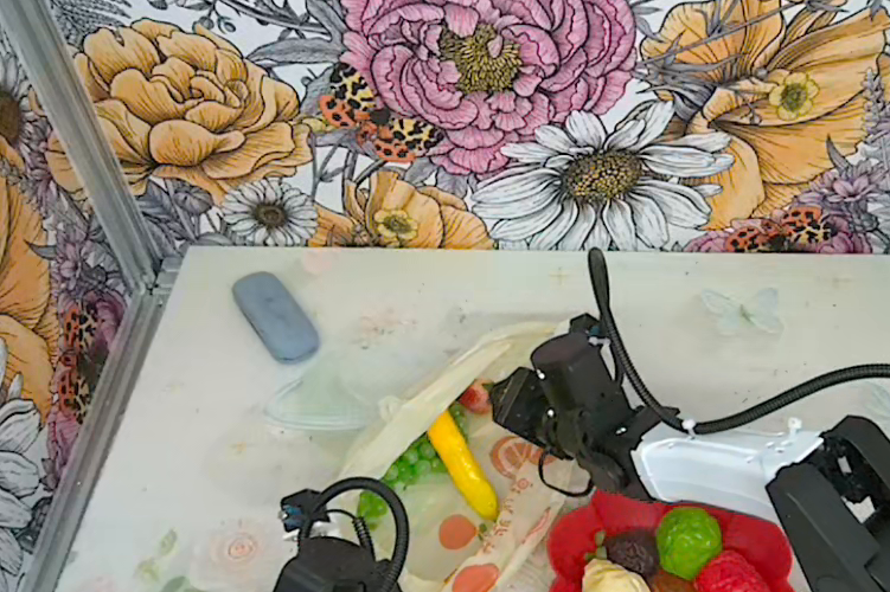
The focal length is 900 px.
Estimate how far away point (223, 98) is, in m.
1.085
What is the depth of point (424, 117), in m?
1.105
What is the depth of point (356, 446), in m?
0.888
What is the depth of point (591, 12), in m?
1.004
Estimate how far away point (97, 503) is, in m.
1.007
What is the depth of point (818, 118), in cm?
110.8
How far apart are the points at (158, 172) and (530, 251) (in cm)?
49.9
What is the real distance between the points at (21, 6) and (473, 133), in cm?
50.5
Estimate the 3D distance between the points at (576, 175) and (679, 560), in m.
0.524
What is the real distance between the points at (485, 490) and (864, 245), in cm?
67.3
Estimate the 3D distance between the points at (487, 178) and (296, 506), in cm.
57.2
